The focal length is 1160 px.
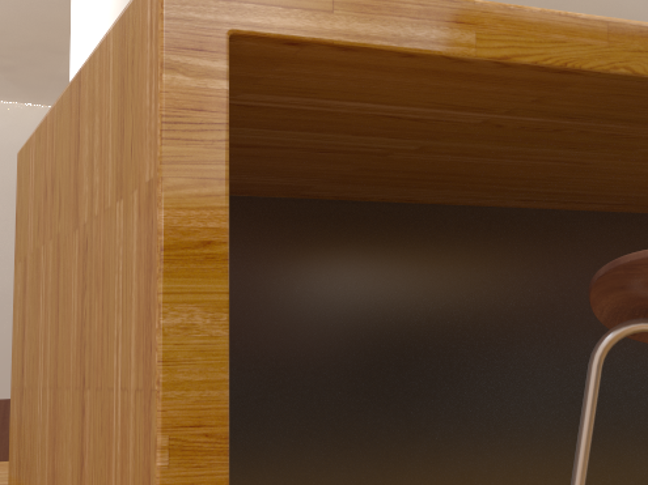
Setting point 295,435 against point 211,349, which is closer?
point 211,349

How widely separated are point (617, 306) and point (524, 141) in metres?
0.30

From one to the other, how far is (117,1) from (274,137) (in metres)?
4.67

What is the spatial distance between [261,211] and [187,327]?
31.6 inches

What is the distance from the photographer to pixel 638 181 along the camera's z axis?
4.89ft

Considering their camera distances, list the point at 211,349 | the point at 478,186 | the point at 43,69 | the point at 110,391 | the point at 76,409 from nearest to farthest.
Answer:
the point at 211,349 < the point at 110,391 < the point at 76,409 < the point at 478,186 < the point at 43,69

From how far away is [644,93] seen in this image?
3.29 feet

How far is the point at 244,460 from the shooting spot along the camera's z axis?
5.04 ft

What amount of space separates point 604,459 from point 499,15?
102 cm

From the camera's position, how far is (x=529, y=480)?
1.69 meters

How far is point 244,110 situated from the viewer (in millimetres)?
1060

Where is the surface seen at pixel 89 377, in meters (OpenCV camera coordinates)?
(-0.19, 0.11, 0.99)

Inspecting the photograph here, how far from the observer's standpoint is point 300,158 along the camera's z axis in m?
1.31

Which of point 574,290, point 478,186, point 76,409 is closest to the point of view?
point 76,409

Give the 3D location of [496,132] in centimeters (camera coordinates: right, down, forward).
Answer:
(18, -11, 117)

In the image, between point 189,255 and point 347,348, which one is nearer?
point 189,255

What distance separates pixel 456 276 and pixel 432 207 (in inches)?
4.2

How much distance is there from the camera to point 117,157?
3.01 feet

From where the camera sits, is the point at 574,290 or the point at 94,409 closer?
the point at 94,409

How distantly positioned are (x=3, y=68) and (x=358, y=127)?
808cm

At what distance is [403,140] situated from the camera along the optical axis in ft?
3.95

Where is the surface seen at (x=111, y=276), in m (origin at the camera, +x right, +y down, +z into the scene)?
(-0.16, 0.03, 0.92)

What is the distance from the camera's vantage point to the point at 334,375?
1594 mm
